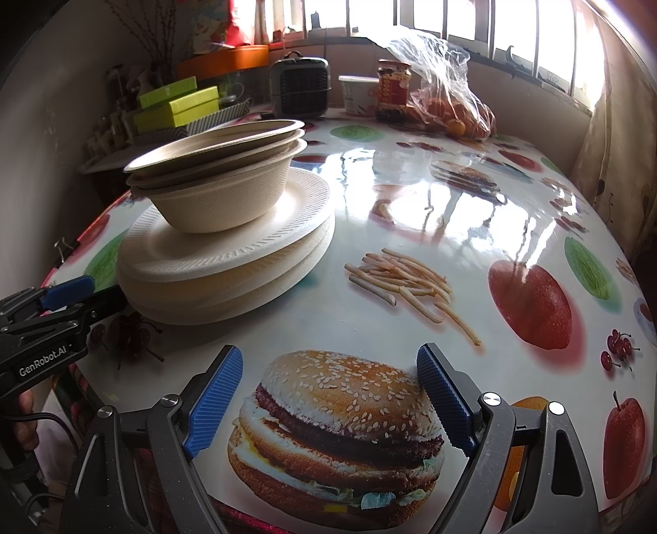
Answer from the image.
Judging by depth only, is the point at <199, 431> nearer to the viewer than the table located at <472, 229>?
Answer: yes
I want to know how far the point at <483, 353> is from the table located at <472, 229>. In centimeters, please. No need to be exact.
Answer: roughly 11 centimeters
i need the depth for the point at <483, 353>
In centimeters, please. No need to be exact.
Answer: roughly 12 centimeters
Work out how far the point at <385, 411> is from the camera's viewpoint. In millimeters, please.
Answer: roughly 100 millimeters
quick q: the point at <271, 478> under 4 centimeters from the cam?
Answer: no
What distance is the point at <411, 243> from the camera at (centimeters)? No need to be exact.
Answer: roughly 17 centimeters
